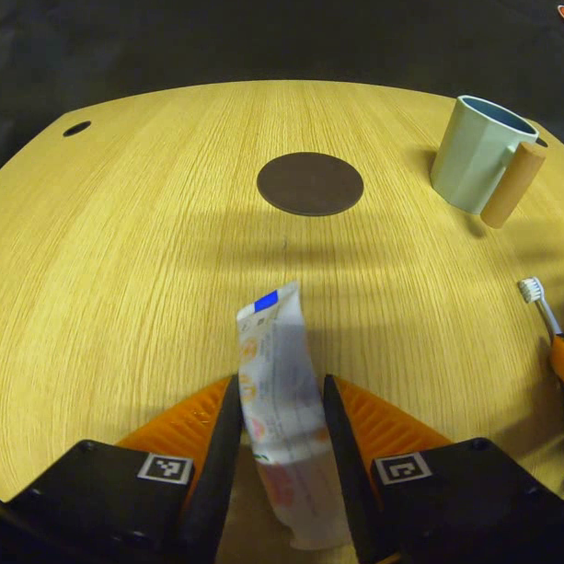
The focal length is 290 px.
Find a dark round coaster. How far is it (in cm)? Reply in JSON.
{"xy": [307, 181], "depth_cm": 23.7}
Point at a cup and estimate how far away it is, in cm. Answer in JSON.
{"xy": [488, 161], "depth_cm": 17.4}
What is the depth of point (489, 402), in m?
0.12
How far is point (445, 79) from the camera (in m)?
0.39
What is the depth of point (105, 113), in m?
0.39
